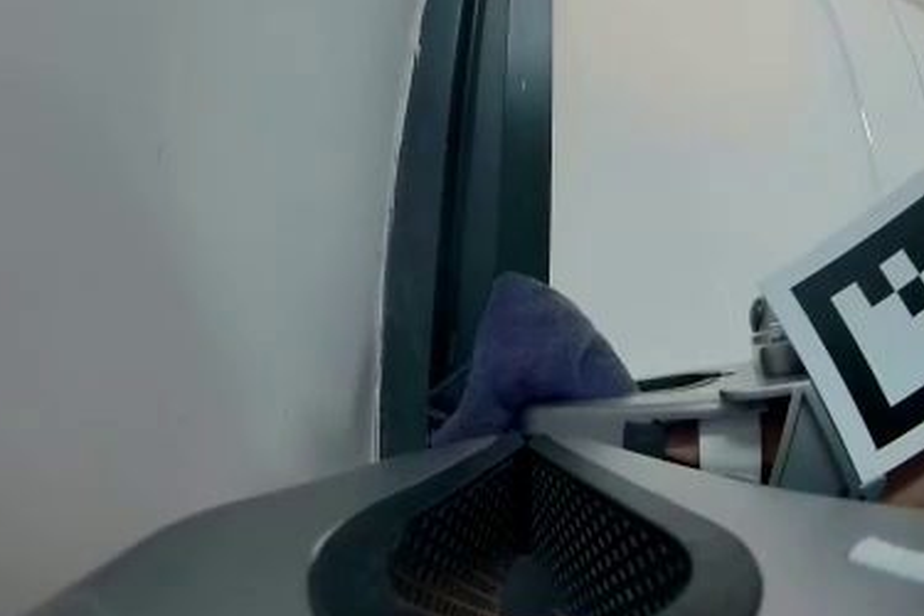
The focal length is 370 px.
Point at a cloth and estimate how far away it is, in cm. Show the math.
Position in the image: (526, 358)
Edge pixels: (491, 290), (531, 407)
Size in the image = sqrt((531 - 491)^2 + (407 - 290)^2) = 124 px
True size ≈ 5.6 cm
Distance from the camera = focal length * true size / size in the image = 370 * 5.6 / 124 = 16.7 cm
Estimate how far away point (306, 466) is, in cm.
14.7
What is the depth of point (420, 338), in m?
0.21
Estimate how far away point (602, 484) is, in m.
0.08
